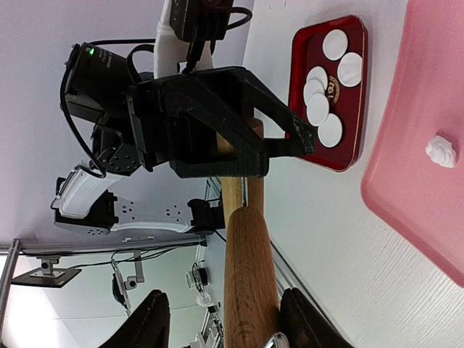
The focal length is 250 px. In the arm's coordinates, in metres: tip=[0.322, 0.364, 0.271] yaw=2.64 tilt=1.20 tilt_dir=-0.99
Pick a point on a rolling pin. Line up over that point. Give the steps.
Rolling pin: pixel (250, 286)
Spot straight below the gripper: (446, 217)
Offset right in the picture ≈ 0.008 m, ignoring height (the point only appears left of the landing spot because of the viewpoint)
Offset up in the picture ≈ 0.009 m, ignoring height (the point only appears below the landing spot because of the viewpoint)
Picture right, in the arm's axes = (cos(yaw), sin(yaw)) = (cos(2.64), sin(2.64)) = (-0.877, 0.481)
Picture up, in the arm's axes = (-sin(yaw), cos(yaw)) = (-0.481, -0.877)
Move = offset right × picture right + offset up × picture up = 0.008 × (-0.877, 0.481) + 0.009 × (-0.481, -0.877) = (-0.011, -0.004) m
Goal = tip + move = (0.322, 0.364) + (-0.011, -0.004) = (0.311, 0.360) m
Length of the move = √((-0.011)² + (-0.004)²) = 0.012 m
Already lined up (within 0.02 m)? 0.012 < 0.02, so yes
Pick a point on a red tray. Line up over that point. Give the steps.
Red tray: pixel (346, 101)
Spot straight below the gripper: (446, 217)
Offset right in the picture ≈ -0.153 m
Offset up in the picture ≈ 0.160 m
Picture right, in the arm's axes = (cos(yaw), sin(yaw)) = (cos(2.64), sin(2.64)) = (-0.877, 0.481)
Picture up, in the arm's axes = (-sin(yaw), cos(yaw)) = (-0.481, -0.877)
Move = offset right × picture right + offset up × picture up = -0.153 × (-0.877, 0.481) + 0.160 × (-0.481, -0.877) = (0.057, -0.214) m
Goal = tip + move = (0.322, 0.364) + (0.057, -0.214) = (0.379, 0.150) m
Length of the move = √(0.057² + (-0.214)²) = 0.221 m
Already lined up (within 0.02 m)? 0.221 ≥ 0.02, so no
